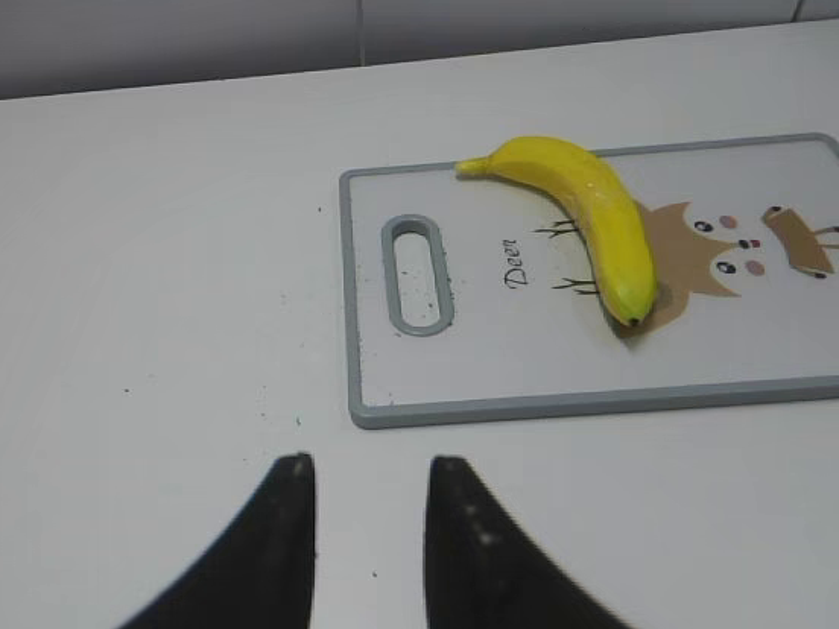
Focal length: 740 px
Straight-line distance, gripper fingertips to the banana at (554, 166)? [centimeters] A rough figure will do. Tell me briefly.
The distance separating the banana at (554, 166) from the fingertips is 43 cm.

